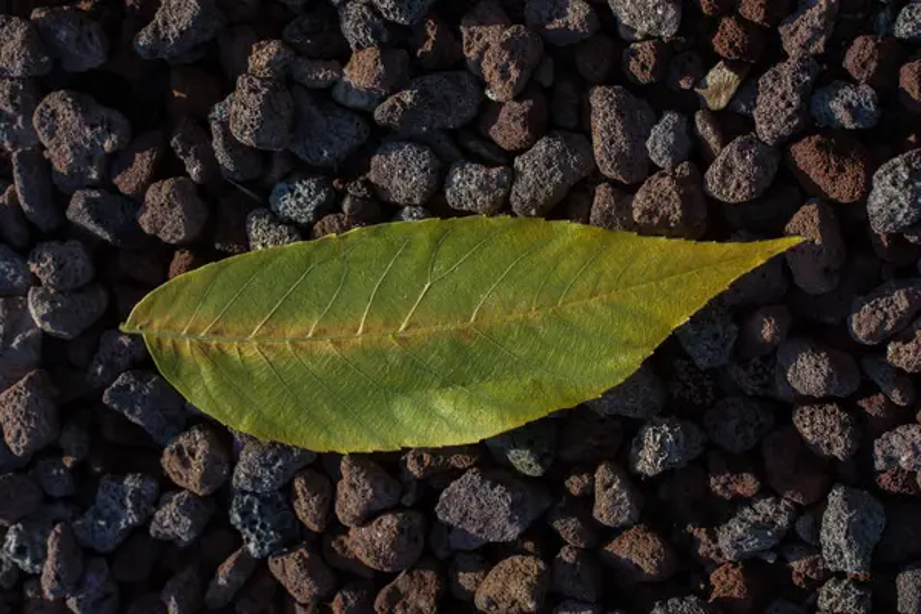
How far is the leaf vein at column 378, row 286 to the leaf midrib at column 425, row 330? My estimate is 0.4 inches.
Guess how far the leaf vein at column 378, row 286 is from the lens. About 9.9 inches.
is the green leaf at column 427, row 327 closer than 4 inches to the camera No.
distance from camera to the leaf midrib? The depth is 9.9 inches.
